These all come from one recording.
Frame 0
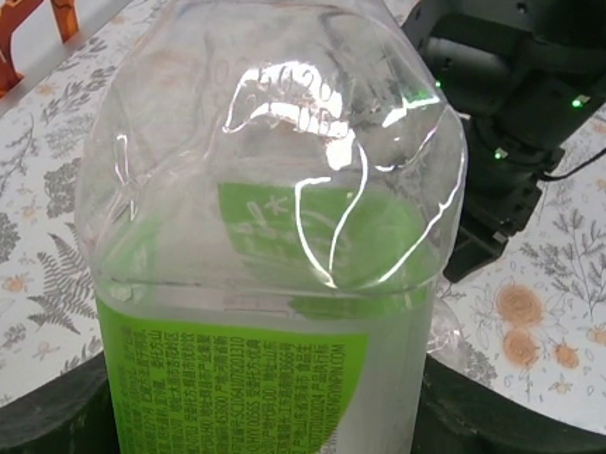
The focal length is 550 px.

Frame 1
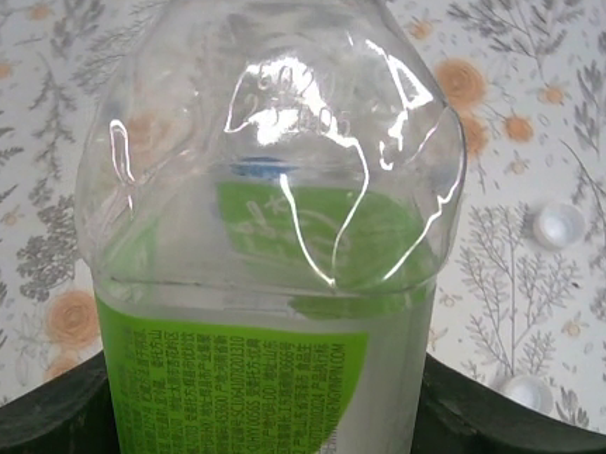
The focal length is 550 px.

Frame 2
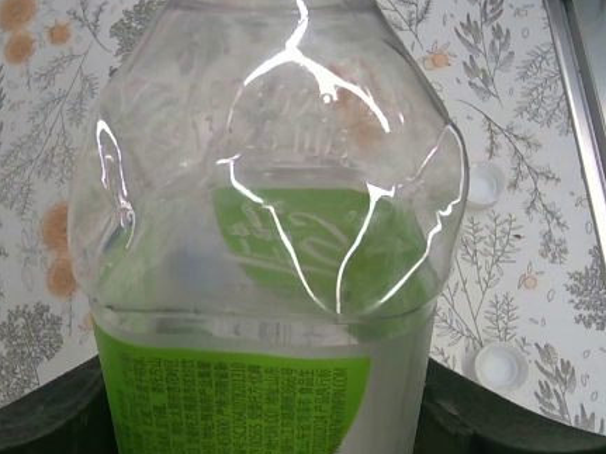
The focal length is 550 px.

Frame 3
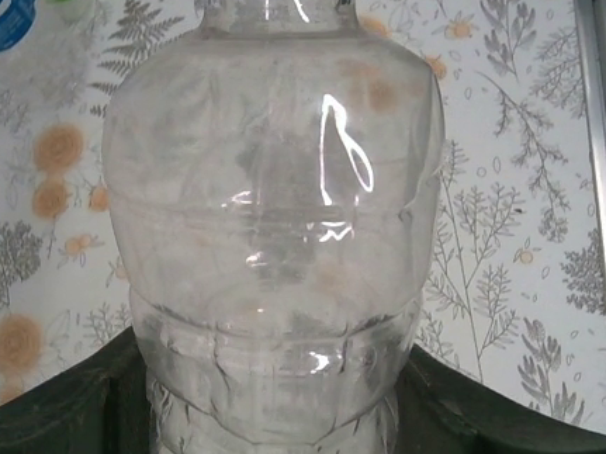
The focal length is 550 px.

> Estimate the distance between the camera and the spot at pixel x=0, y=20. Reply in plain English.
The spot at pixel x=0, y=20 sits about 32.8 cm away.
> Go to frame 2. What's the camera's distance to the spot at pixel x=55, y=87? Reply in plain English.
Close to 45.3 cm.
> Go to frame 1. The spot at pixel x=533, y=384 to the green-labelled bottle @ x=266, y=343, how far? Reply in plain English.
Roughly 33.6 cm.
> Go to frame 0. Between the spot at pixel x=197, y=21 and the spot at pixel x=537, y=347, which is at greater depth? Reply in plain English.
The spot at pixel x=537, y=347, by depth.
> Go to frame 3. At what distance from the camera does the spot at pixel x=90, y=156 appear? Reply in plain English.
About 39.9 cm.
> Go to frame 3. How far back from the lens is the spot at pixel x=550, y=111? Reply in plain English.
Close to 38.4 cm.
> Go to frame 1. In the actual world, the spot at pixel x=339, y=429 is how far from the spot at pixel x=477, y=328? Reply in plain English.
I get 32.3 cm.
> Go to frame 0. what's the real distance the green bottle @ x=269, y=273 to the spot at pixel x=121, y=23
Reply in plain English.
About 69.7 cm, straight-line.
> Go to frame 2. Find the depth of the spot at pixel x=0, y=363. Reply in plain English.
Roughly 38.9 cm from the viewpoint.
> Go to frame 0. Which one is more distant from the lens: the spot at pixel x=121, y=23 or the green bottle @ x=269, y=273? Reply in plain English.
The spot at pixel x=121, y=23 is farther.
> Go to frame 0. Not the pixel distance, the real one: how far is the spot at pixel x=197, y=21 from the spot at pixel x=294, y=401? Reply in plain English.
Best guess: 5.3 cm.
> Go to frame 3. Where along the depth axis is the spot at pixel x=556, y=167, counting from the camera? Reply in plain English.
The spot at pixel x=556, y=167 sits about 37.1 cm away.
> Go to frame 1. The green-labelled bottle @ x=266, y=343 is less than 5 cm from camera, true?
no
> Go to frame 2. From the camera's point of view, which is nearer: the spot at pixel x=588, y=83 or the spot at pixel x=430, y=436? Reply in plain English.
Closer: the spot at pixel x=430, y=436
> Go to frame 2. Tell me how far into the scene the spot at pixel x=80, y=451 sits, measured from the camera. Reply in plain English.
7.5 cm or so.
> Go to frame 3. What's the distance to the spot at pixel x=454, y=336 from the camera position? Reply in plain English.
The camera is 34.0 cm from the spot at pixel x=454, y=336.
